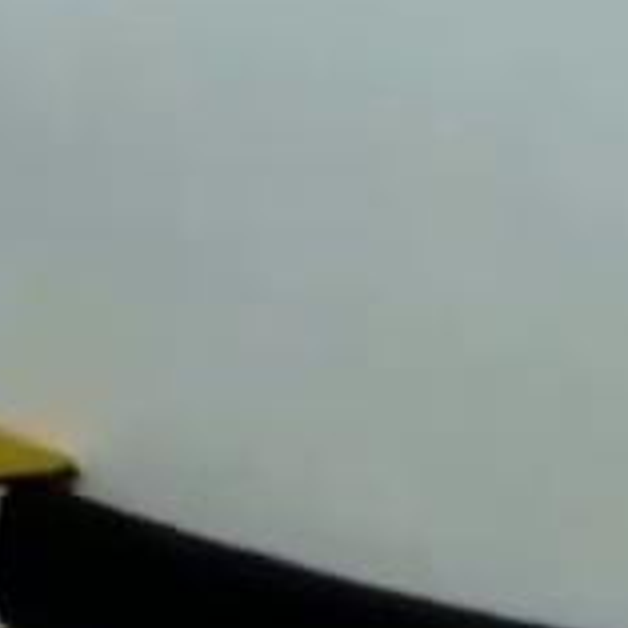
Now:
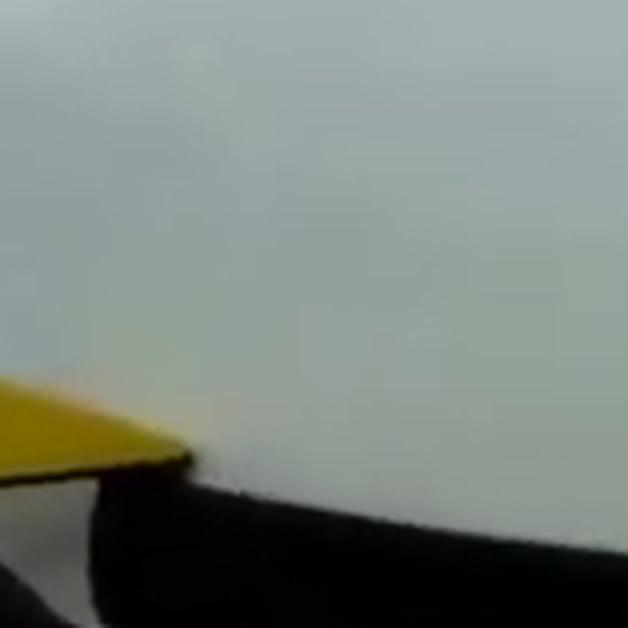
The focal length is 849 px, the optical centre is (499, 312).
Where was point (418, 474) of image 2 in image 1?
[285, 500]
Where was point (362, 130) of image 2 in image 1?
[266, 155]
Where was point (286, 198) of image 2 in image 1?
[189, 214]
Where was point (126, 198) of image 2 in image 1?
[45, 193]
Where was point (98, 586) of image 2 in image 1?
out of view
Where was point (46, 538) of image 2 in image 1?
out of view
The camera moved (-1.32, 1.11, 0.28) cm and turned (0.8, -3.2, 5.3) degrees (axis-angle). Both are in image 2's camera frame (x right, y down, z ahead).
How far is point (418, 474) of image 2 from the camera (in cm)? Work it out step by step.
Same point in image 1: (285, 500)
Lens distortion: too large to triangulate
Estimated depth ~ 15.2 cm
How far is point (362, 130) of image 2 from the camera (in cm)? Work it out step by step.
Same point in image 1: (266, 155)
Lens distortion: too large to triangulate
Estimated depth ~ 16.7 cm
